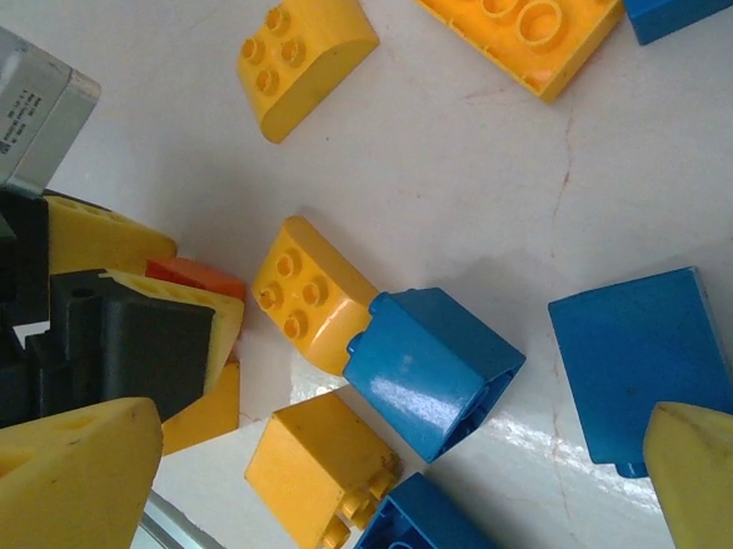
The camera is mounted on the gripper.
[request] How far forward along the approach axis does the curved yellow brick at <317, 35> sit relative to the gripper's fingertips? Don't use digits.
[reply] five inches
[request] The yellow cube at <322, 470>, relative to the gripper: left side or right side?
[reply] left
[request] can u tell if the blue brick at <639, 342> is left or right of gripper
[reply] right
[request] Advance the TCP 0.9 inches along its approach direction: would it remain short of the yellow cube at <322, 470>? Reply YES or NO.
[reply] YES
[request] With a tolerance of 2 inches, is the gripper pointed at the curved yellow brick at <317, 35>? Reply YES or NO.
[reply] NO
